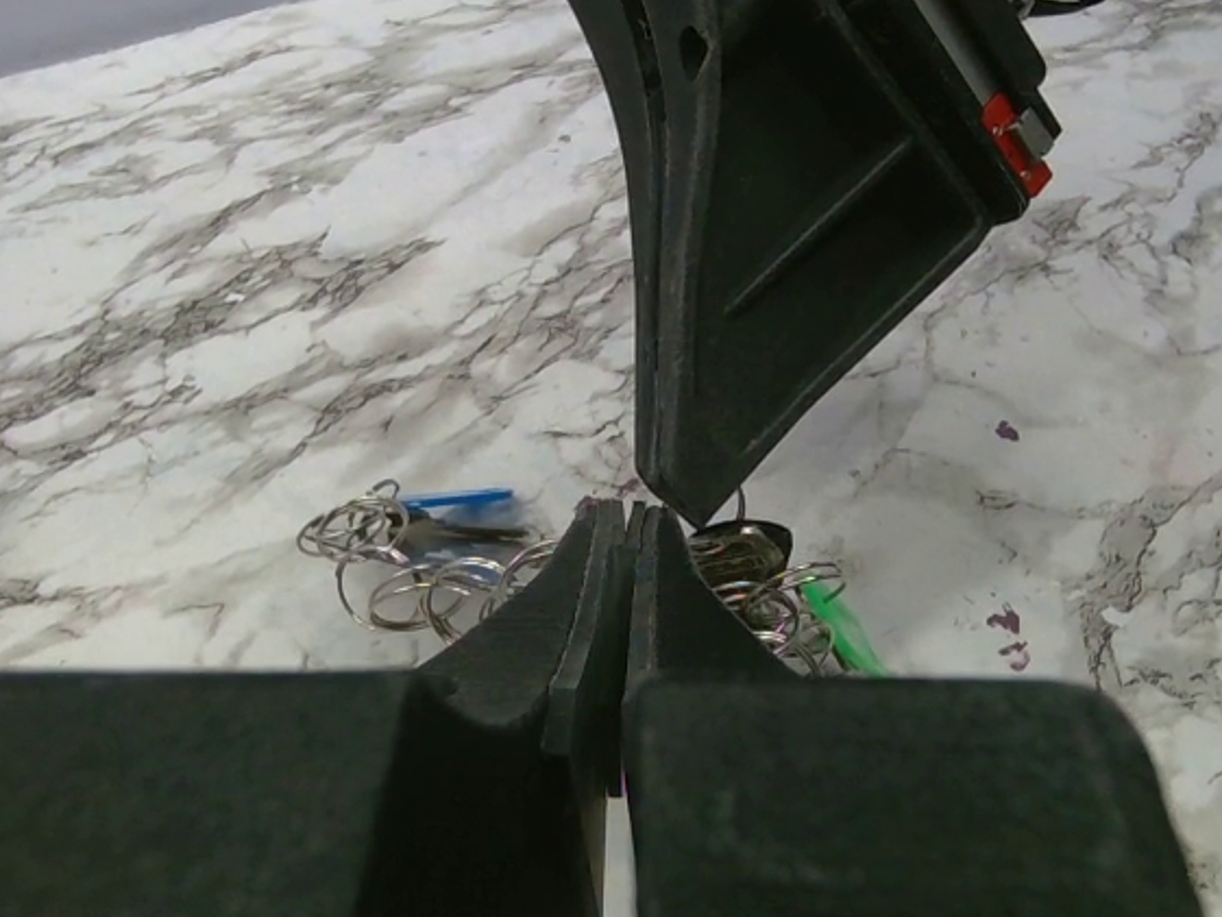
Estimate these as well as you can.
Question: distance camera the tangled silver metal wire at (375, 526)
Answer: approximately 27.6 cm

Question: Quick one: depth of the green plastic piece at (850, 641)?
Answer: approximately 25.0 cm

